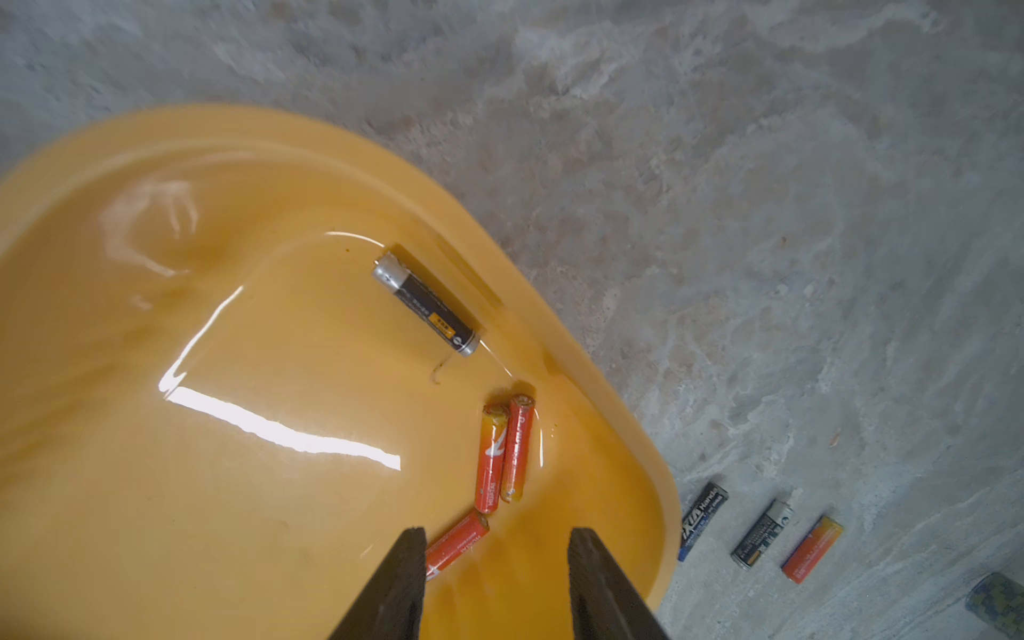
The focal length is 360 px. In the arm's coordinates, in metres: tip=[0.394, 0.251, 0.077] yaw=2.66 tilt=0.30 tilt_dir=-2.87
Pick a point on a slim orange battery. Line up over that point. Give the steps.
Slim orange battery: at (520, 407)
Spot straight below the gripper: (467, 429)
Error right in the picture ~ 0.020 m
Error up in the picture ~ 0.011 m
Picture right, in the arm's axes = (cos(yaw), sin(yaw)) = (cos(2.66), sin(2.66)) = (-0.886, 0.463)
Picture up, in the arm's axes = (-sin(yaw), cos(yaw)) = (-0.463, -0.886)
Move = error right * picture right + error up * picture up = 0.020 * (-0.886, 0.463) + 0.011 * (-0.463, -0.886) = (-0.023, 0.000) m
New position = tip + move = (0.394, 0.251) + (-0.023, 0.000) = (0.371, 0.251) m
Distance to move = sqrt((-0.023)**2 + 0.000**2) = 0.023 m
Lined up to begin with (within 0.02 m)? 0.023 >= 0.02, so no
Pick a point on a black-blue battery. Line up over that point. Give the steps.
Black-blue battery: at (712, 496)
Spot straight below the gripper: (467, 429)
Error right in the picture ~ 0.130 m
Error up in the picture ~ -0.050 m
Picture right, in the arm's axes = (cos(yaw), sin(yaw)) = (cos(2.66), sin(2.66)) = (-0.886, 0.463)
Picture up, in the arm's axes = (-sin(yaw), cos(yaw)) = (-0.463, -0.886)
Move = error right * picture right + error up * picture up = 0.130 * (-0.886, 0.463) + (-0.050) * (-0.463, -0.886) = (-0.092, 0.104) m
New position = tip + move = (0.394, 0.251) + (-0.092, 0.104) = (0.302, 0.355) m
Distance to move = sqrt((-0.092)**2 + 0.104**2) = 0.139 m
Lined up to begin with (within 0.02 m)? 0.139 >= 0.02, so no
